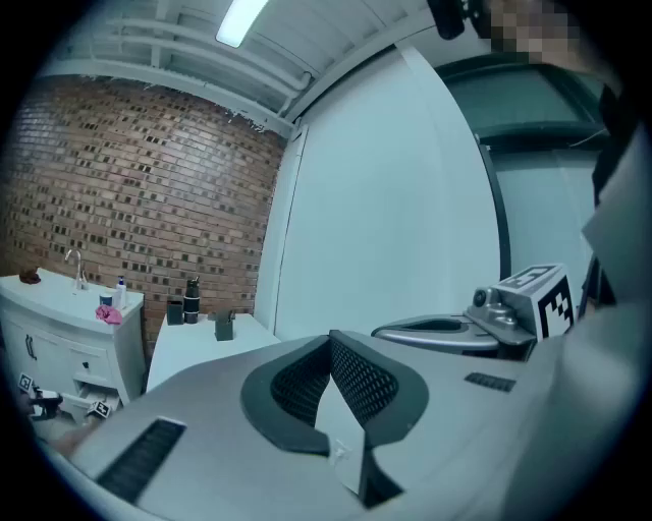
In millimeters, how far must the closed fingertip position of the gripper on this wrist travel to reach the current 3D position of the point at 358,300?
441

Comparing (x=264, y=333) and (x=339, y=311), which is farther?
(x=264, y=333)

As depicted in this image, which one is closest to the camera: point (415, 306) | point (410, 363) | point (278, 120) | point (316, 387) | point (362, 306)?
point (410, 363)

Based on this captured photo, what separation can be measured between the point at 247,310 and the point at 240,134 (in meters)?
1.569

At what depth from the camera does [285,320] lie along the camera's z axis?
831 mm

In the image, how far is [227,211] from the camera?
105.9cm

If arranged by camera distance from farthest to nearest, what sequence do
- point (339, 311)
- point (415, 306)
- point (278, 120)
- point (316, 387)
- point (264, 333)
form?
point (278, 120) > point (264, 333) > point (339, 311) > point (415, 306) > point (316, 387)

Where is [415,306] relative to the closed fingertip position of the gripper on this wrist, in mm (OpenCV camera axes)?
(237, 79, 278)

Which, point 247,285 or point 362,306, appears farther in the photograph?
point 247,285

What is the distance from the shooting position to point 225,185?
1024mm

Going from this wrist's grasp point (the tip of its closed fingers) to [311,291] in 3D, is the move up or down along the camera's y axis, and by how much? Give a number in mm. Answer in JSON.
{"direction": "down", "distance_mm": 99}

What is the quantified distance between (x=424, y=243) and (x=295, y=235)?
2.288 ft

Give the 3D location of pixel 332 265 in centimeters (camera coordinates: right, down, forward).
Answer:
(2.1, 2.3, 65.0)

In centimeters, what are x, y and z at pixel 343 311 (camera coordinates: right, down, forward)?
(6.1, 19.9, 56.3)

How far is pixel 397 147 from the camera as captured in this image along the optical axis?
0.494 m

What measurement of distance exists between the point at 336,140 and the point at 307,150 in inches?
13.92

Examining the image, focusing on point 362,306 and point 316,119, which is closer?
point 362,306

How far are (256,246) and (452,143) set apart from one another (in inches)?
54.46

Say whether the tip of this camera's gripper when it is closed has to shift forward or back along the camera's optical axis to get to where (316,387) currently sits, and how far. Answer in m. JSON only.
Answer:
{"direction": "back", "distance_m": 0.025}

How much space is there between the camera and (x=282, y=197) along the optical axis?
1.149 metres

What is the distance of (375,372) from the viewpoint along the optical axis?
0.064 meters

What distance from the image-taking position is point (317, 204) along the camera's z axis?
0.808 metres

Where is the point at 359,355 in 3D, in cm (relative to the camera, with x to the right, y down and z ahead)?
(1.7, 5.3, 7.6)

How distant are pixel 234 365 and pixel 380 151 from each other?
765mm

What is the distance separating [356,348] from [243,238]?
4.301ft

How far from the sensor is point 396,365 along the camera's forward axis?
0.202 feet

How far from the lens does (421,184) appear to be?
421mm
